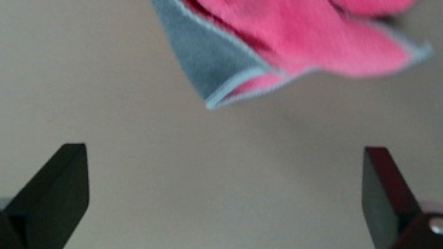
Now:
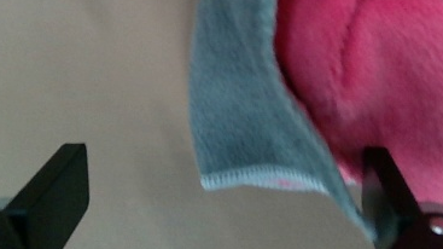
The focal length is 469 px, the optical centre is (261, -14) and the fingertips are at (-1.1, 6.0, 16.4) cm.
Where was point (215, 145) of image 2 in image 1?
[202, 77]
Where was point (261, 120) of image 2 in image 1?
[217, 49]
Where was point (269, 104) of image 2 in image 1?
[203, 29]
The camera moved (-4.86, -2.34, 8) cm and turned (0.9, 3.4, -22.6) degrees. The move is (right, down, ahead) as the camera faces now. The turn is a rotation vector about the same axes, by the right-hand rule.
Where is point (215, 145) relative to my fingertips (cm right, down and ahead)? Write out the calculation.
Match in image 1: (202, 77)
Lens distortion: small
With the camera's turn undone = (202, 77) rotated by (-0.9, -3.4, 22.6) degrees = (142, 50)
Parallax in y = 50 - 145 = -95 px
Pixels from centre = 50 - (-14) = 64 px
Depth = (focal length × move down - pixels from centre × move ahead) / parallax = (469 × (-2.34) - 64 × 8) / (-95) = (-1097.46 - 512) / (-95) = -1609.46 / (-95) = 16.9 cm
Right of the camera = (x - centre x) × depth / focal length = (215 - 261) × 16.9 / 469 = -1.7 cm
Down from the camera = (y - centre y) × depth / focal length = (145 - (-14)) × 16.9 / 469 = 5.7 cm
From the fingertips = (right, down, depth) - fingertips = (-1.7, 5.7, 16.9) - (-1.1, 6.0, 16.4) = (-0.6, -0.3, 0.5) cm
Would the fingertips close on that exact spot? maybe
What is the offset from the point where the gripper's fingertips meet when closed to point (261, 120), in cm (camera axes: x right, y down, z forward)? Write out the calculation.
Match in image 1: (217, 49)
Lens distortion: small
With the camera's turn undone = (217, 49) rotated by (-0.9, -3.4, 22.6) degrees = (167, 29)
Parallax in x = 167 - 261 = -94 px
Pixels from centre = 167 - 261 = -94 px
Depth = (focal length × move right - pixels from centre × move ahead) / parallax = (469 × (-4.86) - (-94) × 8) / (-94) = (-2279.34 - (-752)) / (-94) = -1527.34 / (-94) = 16.2 cm
Right of the camera = (x - centre x) × depth / focal length = (261 - 261) × 16.2 / 469 = 0.0 cm
Down from the camera = (y - centre y) × depth / focal length = (120 - (-14)) × 16.2 / 469 = 4.6 cm
From the fingertips = (right, down, depth) - fingertips = (0.0, 4.6, 16.2) - (-1.1, 6.0, 16.4) = (1.1, -1.4, -0.2) cm
Would the fingertips close on that exact spot? maybe
